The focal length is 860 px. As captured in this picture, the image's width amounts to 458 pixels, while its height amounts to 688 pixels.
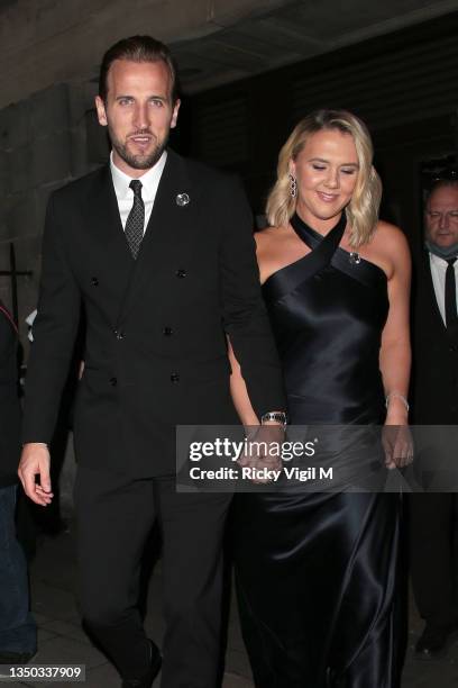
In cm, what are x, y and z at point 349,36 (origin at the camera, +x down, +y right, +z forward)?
(-216, 85, 607)

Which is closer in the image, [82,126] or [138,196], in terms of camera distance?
[138,196]

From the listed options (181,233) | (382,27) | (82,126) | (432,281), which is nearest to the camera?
(181,233)

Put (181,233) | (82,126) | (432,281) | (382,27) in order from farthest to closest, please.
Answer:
1. (82,126)
2. (382,27)
3. (432,281)
4. (181,233)

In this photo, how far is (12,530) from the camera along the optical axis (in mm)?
4141

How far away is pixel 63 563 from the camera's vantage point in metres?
6.08

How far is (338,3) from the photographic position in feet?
18.1

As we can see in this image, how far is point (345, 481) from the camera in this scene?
308cm

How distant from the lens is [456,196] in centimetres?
418

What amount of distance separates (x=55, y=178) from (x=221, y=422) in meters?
5.13

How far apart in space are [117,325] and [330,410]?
2.70 feet

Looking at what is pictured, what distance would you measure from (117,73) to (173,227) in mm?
526

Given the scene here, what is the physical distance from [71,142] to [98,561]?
17.4 feet

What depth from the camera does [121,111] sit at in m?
2.77

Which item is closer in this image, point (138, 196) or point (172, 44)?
point (138, 196)

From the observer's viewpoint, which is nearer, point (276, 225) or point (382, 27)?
point (276, 225)

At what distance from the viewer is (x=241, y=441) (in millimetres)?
3031

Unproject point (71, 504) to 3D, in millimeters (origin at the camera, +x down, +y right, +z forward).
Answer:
(1423, -1403, 7656)

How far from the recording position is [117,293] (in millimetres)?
2834

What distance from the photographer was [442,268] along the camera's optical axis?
421 centimetres

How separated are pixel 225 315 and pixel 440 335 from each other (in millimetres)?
1635

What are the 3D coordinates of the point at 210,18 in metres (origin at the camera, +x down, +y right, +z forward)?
(-2.26, -0.13, 5.98)

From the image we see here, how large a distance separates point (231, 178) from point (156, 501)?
1.14 m
